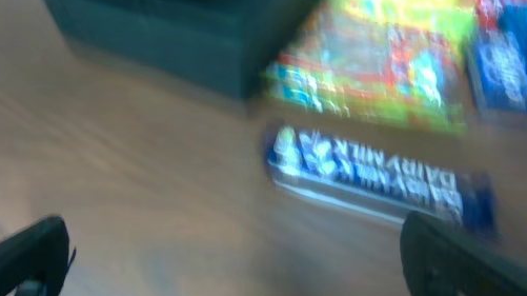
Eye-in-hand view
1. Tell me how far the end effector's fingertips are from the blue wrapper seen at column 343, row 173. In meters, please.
0.149
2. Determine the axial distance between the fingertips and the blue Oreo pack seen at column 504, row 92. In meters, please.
0.177
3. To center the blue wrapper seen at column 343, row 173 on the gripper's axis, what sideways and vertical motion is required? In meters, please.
right by 0.074, down by 0.055
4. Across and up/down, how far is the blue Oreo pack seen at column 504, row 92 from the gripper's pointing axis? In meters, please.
right by 0.213, down by 0.020
